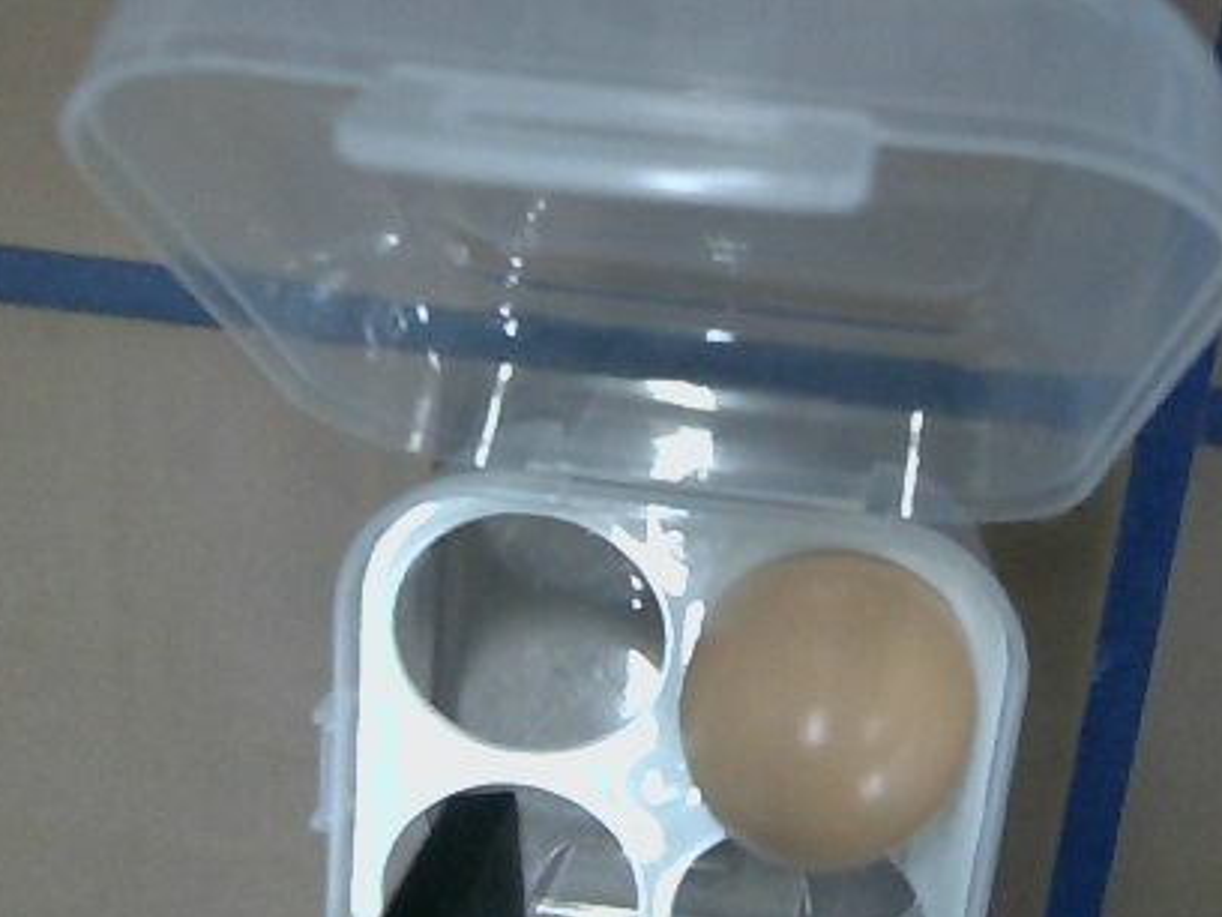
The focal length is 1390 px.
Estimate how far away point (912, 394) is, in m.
0.221
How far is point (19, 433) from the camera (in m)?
0.233
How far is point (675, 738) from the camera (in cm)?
20.5
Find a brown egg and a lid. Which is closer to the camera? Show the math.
Brown egg: at (831, 702), depth ≈ 18.3 cm
Lid: at (696, 268), depth ≈ 21.8 cm
Depths: 18.3 < 21.8
Closer to the camera: brown egg
